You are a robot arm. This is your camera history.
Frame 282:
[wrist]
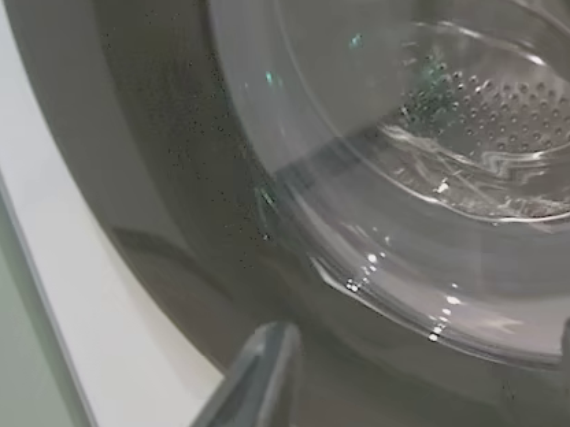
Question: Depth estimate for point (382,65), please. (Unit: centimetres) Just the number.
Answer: 37

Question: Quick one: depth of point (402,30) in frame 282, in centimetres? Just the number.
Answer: 36

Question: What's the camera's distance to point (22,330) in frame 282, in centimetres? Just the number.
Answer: 52

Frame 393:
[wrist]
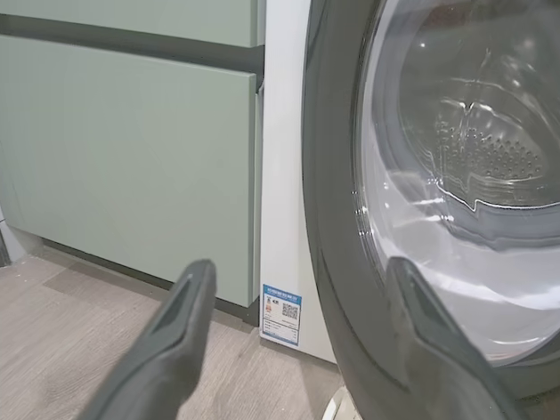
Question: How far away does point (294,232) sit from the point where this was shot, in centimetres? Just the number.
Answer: 63

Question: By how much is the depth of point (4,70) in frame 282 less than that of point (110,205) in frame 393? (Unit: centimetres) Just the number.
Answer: 38

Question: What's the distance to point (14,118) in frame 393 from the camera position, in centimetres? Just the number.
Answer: 79

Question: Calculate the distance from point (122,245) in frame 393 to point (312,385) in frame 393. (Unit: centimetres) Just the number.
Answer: 43

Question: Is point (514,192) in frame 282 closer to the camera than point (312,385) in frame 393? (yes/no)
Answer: Yes.

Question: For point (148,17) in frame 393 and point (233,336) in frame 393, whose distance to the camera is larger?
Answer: point (233,336) in frame 393

